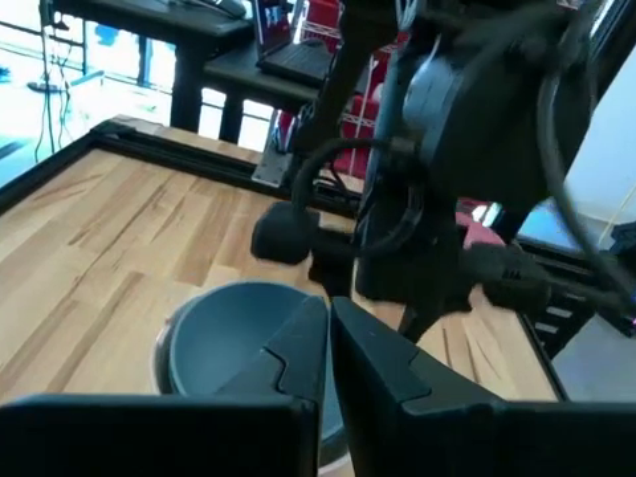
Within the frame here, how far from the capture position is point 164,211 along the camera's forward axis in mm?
624

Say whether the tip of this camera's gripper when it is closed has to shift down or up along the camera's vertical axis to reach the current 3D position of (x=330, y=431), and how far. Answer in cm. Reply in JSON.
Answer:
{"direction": "down", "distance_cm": 10.9}

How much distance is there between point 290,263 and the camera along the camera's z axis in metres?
0.291

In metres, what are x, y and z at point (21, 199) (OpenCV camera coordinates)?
(-0.400, -0.053, 0.547)

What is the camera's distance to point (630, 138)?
2.818 metres

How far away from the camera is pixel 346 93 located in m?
0.571

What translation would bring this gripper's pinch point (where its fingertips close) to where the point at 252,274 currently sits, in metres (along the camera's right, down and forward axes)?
(-0.089, 0.028, 0.452)

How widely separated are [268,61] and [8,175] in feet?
5.831

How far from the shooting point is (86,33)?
10.352 ft

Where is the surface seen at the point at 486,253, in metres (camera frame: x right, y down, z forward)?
(0.110, 0.010, 0.289)

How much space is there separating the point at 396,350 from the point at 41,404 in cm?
5.6

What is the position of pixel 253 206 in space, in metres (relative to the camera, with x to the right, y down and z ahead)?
(-0.108, -0.054, 0.708)

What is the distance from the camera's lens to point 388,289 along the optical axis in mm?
235

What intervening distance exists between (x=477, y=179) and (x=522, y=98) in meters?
0.036

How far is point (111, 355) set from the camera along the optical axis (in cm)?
39.8

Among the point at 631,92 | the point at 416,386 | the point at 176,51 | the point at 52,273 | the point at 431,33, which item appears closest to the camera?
the point at 416,386

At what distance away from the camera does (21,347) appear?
14.75 inches

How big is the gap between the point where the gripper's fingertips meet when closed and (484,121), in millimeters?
119

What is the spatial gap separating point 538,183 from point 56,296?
0.454 metres

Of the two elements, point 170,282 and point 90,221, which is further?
point 90,221

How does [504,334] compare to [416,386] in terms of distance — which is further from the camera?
[504,334]

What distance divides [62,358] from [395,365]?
408 millimetres

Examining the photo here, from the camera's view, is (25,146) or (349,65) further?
(25,146)

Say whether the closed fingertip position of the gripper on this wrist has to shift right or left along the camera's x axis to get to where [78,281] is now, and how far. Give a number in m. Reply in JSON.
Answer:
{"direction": "left", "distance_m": 0.271}

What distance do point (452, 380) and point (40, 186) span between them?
67.5cm

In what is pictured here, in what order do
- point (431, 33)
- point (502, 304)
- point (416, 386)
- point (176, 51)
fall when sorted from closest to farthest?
point (416, 386) < point (431, 33) < point (502, 304) < point (176, 51)

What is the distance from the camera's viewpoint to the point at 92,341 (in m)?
0.404
